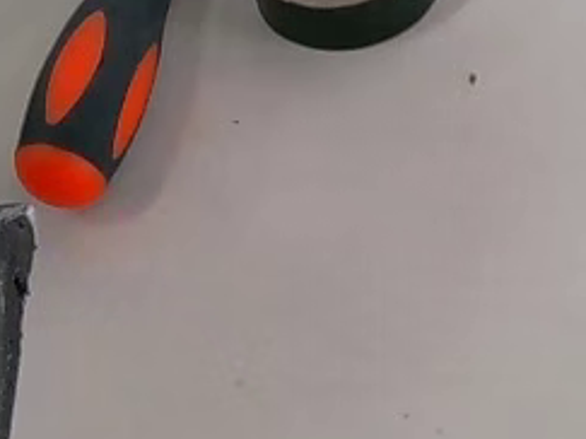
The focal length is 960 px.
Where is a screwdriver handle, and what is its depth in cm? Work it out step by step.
Pixel: (92, 92)
Opposite edges: (66, 29), (158, 67)
Apparent size = √((158 - 66)² + (67 - 29)²) = 100 px
True size ≈ 2.4 cm
Distance from the camera = focal length × true size / apparent size = 960 × 2.4 / 100 = 23.0 cm
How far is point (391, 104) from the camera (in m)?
0.235
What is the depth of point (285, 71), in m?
0.246
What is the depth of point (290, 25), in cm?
24.2
